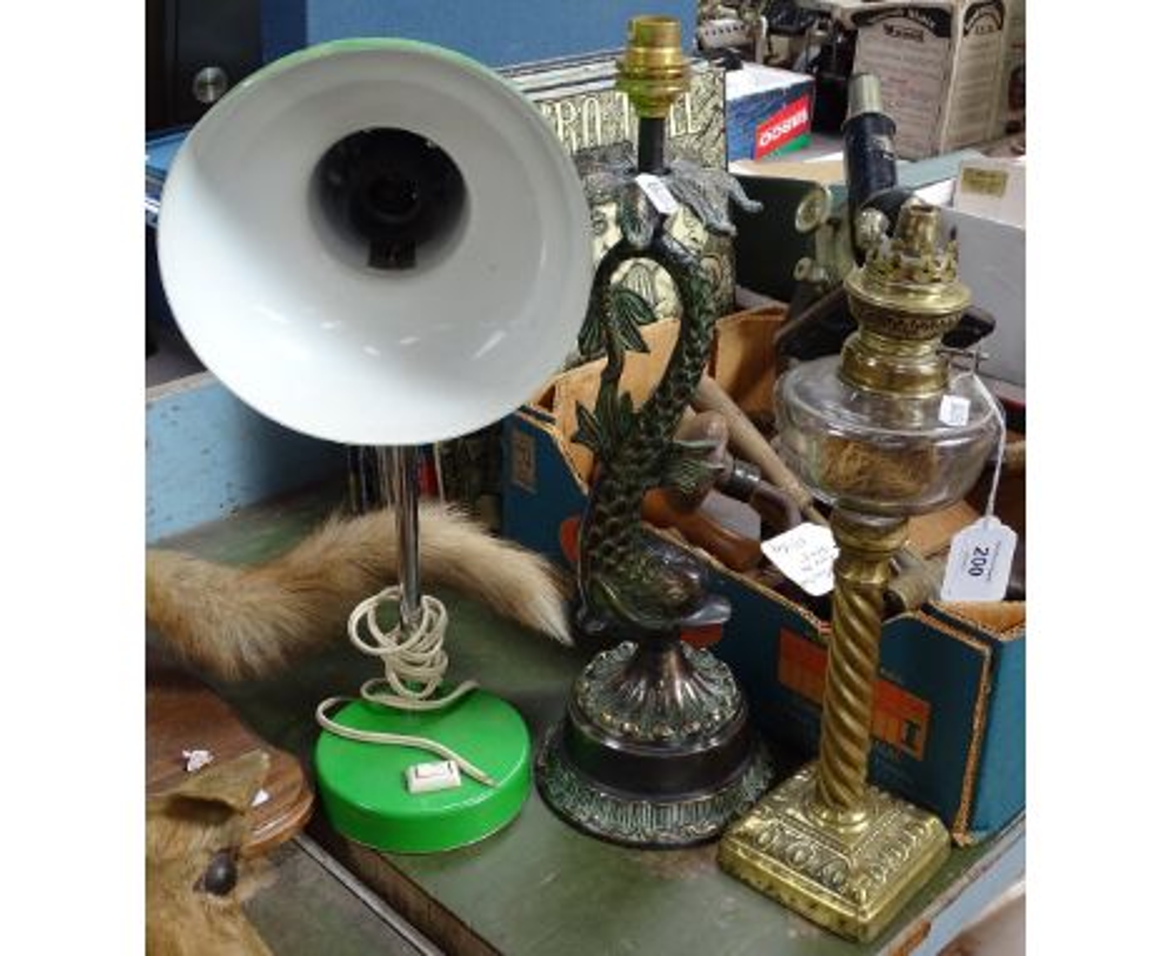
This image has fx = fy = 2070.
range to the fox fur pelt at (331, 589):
1134 millimetres
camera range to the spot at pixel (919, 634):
1026 millimetres
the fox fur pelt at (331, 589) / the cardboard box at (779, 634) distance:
247 millimetres
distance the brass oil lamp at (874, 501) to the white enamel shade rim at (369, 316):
253 millimetres
